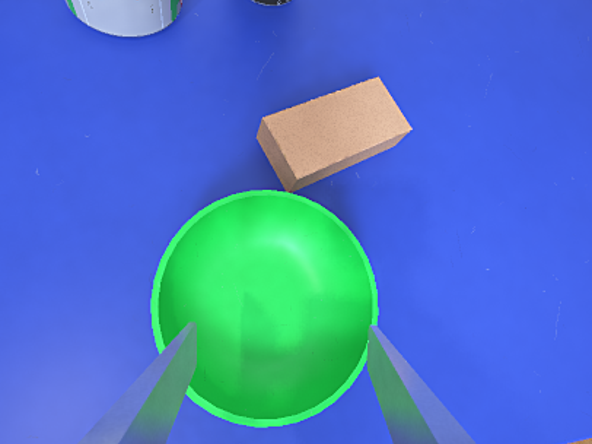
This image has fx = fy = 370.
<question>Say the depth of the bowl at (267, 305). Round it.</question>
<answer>21 cm from the camera.</answer>
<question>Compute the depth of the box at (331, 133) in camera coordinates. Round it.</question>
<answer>Somewhere near 23 cm.</answer>
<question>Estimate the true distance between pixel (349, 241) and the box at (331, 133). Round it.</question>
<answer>I'd say 7 cm.</answer>
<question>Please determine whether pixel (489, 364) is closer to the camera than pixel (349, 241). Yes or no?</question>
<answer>no</answer>
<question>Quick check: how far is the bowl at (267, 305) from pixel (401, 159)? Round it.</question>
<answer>roughly 14 cm</answer>
